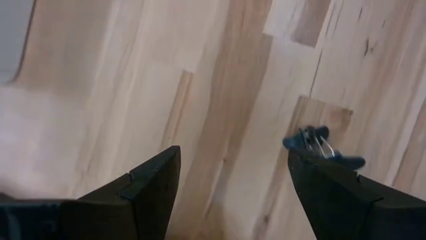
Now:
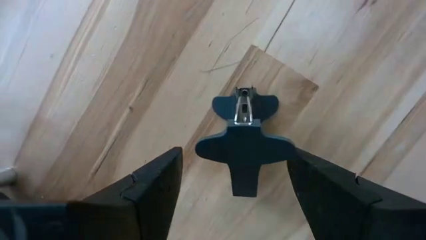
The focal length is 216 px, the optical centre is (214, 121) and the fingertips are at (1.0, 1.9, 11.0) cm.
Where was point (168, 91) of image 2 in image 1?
[249, 141]
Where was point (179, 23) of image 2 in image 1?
[244, 93]
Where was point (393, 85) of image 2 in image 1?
[403, 97]
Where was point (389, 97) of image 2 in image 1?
[403, 105]
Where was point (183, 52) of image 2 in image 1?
[252, 111]
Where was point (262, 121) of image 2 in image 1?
[322, 144]
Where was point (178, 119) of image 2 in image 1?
[261, 158]
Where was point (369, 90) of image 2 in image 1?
[388, 104]
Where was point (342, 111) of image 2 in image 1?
[375, 123]
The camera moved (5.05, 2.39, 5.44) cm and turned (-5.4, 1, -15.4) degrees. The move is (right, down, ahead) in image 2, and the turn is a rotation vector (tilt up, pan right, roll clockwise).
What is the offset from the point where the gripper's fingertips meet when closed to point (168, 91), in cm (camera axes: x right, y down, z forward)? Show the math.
Same point in image 1: (249, 141)
Lens distortion: small
Corrected for the turn = (249, 141) rotated by (5.4, -1, 15.4) degrees = (241, 129)
Shift in x = 241 - 168 = 73 px
Pixels from centre = 241 - 214 = 27 px
Depth = (focal length × move right - pixels from centre × move ahead) / shift = (216 × 5.05 - 27 × 5.44) / 73 = (1090.8 - 146.88) / 73 = 943.92 / 73 = 12.9 cm
Right of the camera = (x - centre x) × depth / focal length = (168 - 214) × 12.9 / 216 = -2.7 cm
Down from the camera = (y - centre y) × depth / focal length = (91 - 121) × 12.9 / 216 = -1.8 cm
Offset = (right, down, depth) - fingertips = (-2.7, -1.8, 12.9) - (1.0, 1.9, 11.0) = (-3.7, -3.7, 1.9) cm
Is that point where the fingertips would close? no
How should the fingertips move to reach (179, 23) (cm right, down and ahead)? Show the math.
Same point in image 1: (244, 93)
Lens distortion: small
Corrected for the turn = (244, 93) rotated by (5.4, -1, 15.4) degrees = (250, 81)
Shift in x = 250 - 179 = 71 px
Pixels from centre = 250 - 214 = 36 px
Depth = (focal length × move right - pixels from centre × move ahead) / shift = (216 × 5.05 - 36 × 5.44) / 71 = (1090.8 - 195.84) / 71 = 894.96 / 71 = 12.6 cm
Right of the camera = (x - centre x) × depth / focal length = (179 - 214) × 12.6 / 216 = -2.0 cm
Down from the camera = (y - centre y) × depth / focal length = (23 - 121) × 12.6 / 216 = -5.7 cm
Offset = (right, down, depth) - fingertips = (-2.0, -5.7, 12.6) - (1.0, 1.9, 11.0) = (-3.0, -7.6, 1.6) cm
Is that point where the fingertips would close? no
